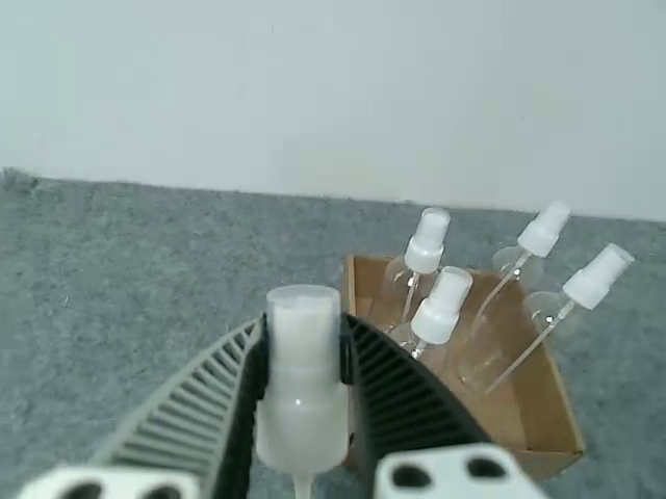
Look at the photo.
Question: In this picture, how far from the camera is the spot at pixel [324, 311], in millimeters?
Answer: 123 mm.

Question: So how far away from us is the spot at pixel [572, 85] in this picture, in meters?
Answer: 0.470 m.

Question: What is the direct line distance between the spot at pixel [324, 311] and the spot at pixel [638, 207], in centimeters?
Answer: 60.4 cm.

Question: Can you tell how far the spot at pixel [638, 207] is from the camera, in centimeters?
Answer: 58.5 cm.

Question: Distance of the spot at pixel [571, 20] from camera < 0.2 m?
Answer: No.

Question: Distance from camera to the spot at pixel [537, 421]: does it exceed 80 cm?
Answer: No.

